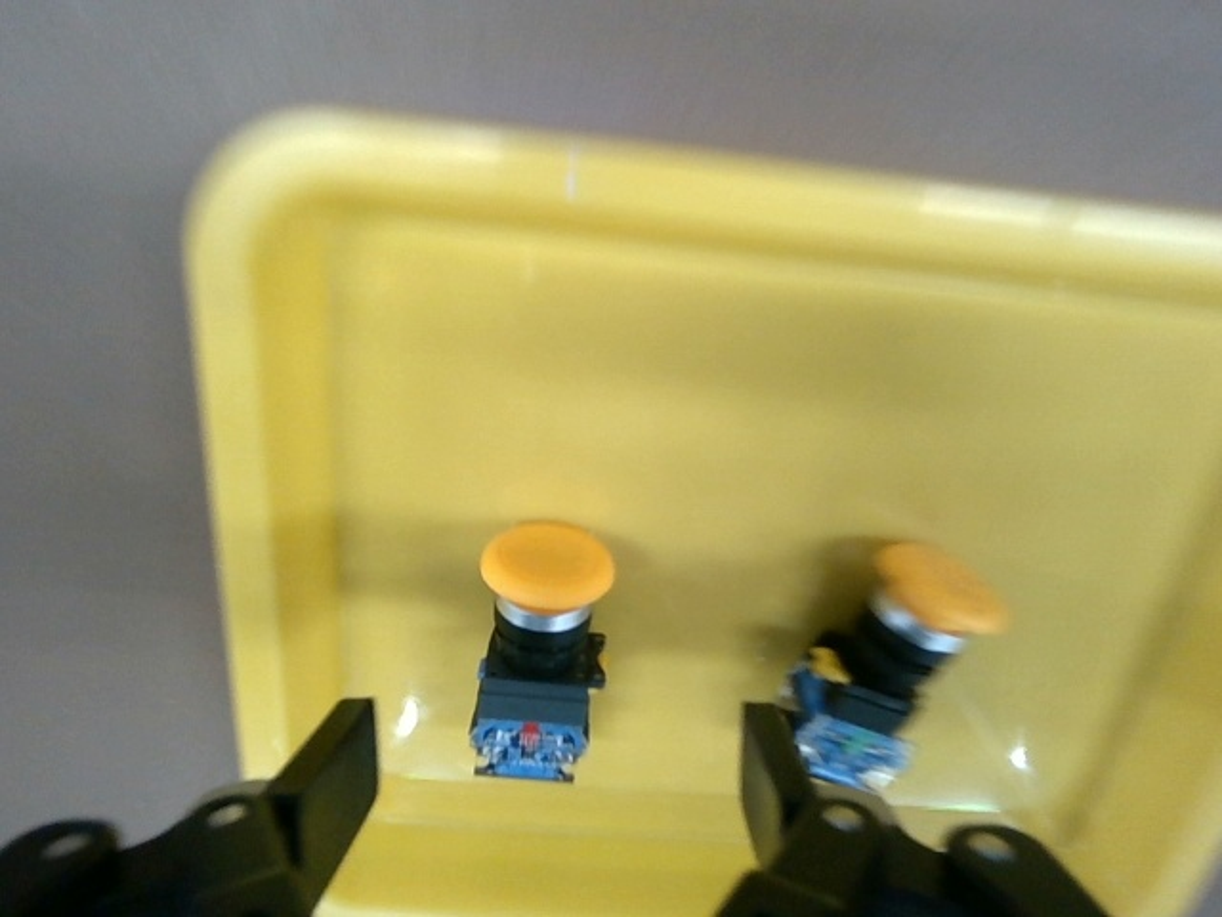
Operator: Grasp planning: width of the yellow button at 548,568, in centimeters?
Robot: 3.9cm
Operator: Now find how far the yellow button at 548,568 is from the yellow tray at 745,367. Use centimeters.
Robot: 8.3cm
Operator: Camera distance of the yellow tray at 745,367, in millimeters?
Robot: 219mm
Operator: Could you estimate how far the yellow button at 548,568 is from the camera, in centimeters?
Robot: 21.8cm
